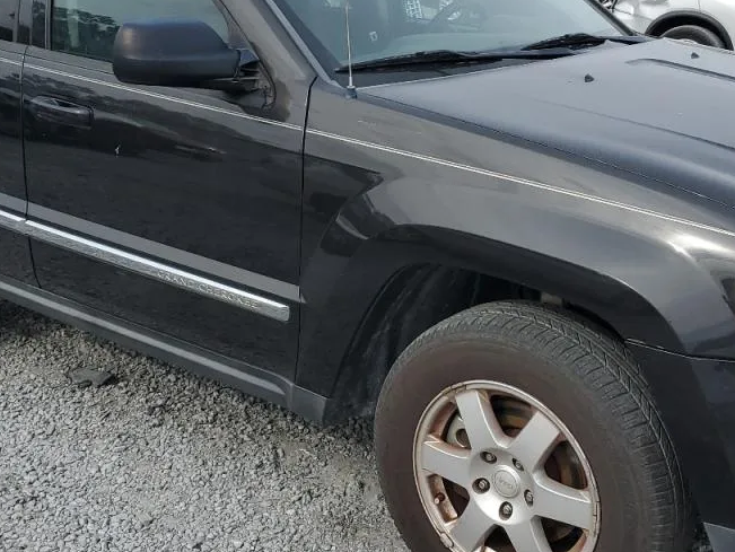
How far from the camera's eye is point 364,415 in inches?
128

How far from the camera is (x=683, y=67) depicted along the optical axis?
353 cm

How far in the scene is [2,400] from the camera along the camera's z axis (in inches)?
166

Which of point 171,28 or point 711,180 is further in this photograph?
point 171,28

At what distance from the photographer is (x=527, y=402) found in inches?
105

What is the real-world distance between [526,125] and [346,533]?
1.30 meters

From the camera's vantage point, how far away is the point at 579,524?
265 centimetres

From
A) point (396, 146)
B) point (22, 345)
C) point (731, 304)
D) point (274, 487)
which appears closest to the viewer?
point (731, 304)

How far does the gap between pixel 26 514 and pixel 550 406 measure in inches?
66.6

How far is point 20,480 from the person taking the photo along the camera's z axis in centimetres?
365

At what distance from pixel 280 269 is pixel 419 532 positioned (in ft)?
2.55

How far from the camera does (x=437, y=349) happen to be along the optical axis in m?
2.78

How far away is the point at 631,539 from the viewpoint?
2.56m

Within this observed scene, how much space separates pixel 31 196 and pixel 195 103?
858 mm

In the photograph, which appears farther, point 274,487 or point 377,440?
point 274,487

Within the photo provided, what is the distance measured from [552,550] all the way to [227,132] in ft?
4.54

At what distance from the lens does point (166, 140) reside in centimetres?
329

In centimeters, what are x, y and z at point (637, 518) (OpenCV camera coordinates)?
(59, 53, 254)

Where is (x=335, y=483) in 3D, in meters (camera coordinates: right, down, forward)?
(-0.10, 0.64, 3.60)

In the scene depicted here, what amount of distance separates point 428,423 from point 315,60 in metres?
1.01

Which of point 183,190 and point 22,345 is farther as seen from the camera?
point 22,345

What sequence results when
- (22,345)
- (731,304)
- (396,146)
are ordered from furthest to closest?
(22,345) > (396,146) > (731,304)

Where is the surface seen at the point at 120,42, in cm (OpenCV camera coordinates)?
(-65, -61, 301)
